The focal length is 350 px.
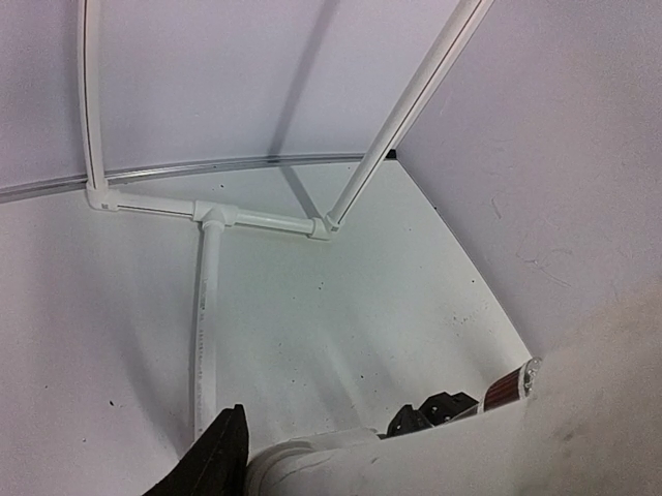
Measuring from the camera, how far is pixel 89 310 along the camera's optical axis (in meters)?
0.375

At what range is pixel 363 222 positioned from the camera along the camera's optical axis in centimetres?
66.7

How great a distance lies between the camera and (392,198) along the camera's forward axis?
75.3 centimetres

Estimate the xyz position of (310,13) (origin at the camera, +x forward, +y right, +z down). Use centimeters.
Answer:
(47.0, -1.8, -35.5)

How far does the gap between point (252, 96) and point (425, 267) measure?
448 mm

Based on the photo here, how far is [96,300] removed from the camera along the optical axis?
0.387 meters

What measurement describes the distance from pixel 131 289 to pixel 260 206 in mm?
260

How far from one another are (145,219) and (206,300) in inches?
6.38

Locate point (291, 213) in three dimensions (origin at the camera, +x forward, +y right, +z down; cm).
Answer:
(61.0, -5.4, -5.0)

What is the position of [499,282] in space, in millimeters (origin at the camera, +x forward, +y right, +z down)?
(711, 392, 90)

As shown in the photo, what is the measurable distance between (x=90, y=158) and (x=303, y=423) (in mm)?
448

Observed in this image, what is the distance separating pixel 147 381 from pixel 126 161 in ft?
1.201

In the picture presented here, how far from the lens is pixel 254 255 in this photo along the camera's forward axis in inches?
20.78

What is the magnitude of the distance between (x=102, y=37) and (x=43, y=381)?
1.419 feet

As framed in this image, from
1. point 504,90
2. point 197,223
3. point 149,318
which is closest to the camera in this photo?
point 149,318

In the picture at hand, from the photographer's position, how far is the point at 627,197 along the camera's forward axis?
46.3 centimetres

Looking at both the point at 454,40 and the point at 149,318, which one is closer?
the point at 454,40

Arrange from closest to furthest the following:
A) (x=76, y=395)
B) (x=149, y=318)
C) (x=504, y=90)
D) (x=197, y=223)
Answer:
(x=76, y=395) < (x=149, y=318) < (x=197, y=223) < (x=504, y=90)

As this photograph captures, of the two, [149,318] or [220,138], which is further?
[220,138]

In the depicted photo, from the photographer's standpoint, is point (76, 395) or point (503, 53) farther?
point (503, 53)

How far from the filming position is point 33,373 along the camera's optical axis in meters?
0.298

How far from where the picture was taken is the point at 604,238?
51.2 centimetres

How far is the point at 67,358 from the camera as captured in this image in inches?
12.99
